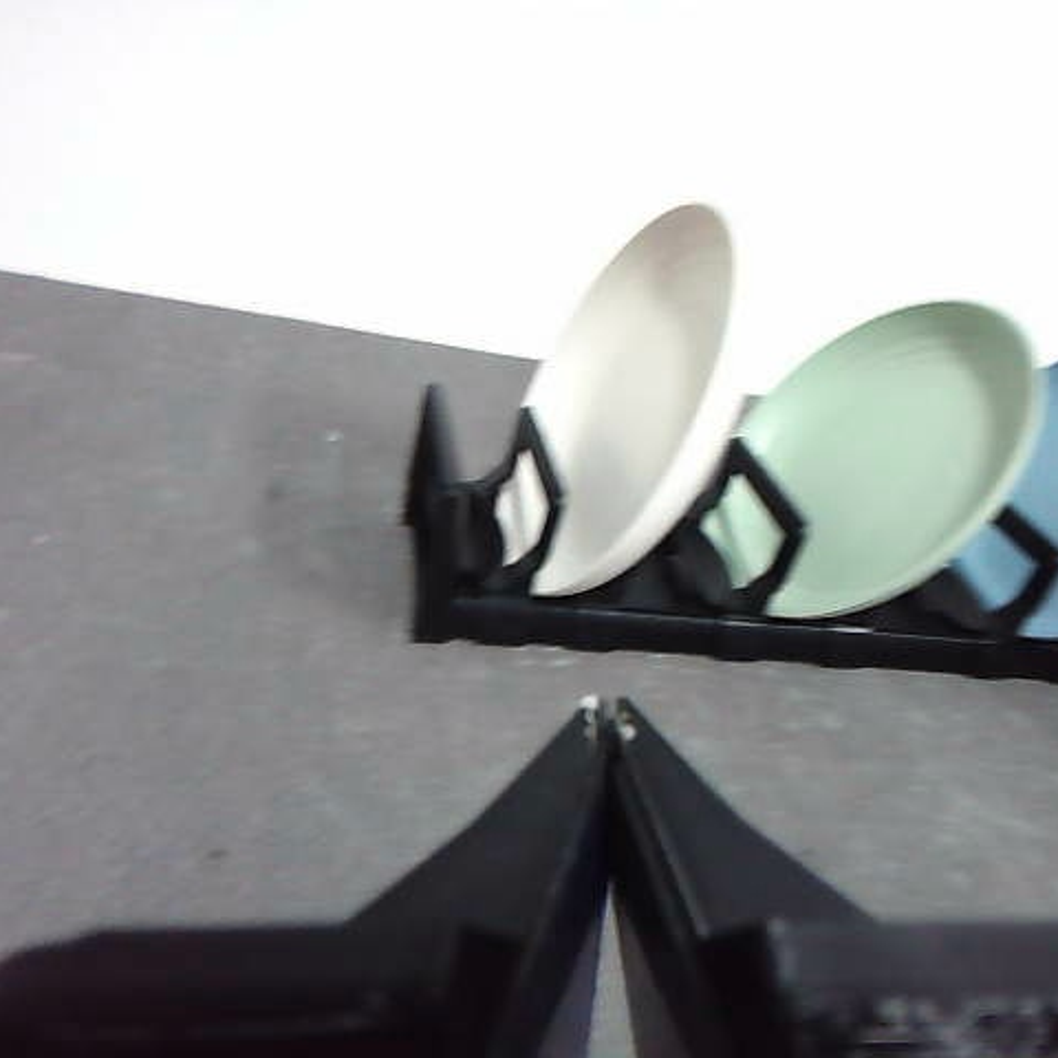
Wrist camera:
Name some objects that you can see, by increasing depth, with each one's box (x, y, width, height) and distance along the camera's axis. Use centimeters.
1. white plate: [498, 205, 243, 390]; 50.2 cm
2. green plate: [705, 302, 340, 315]; 53.5 cm

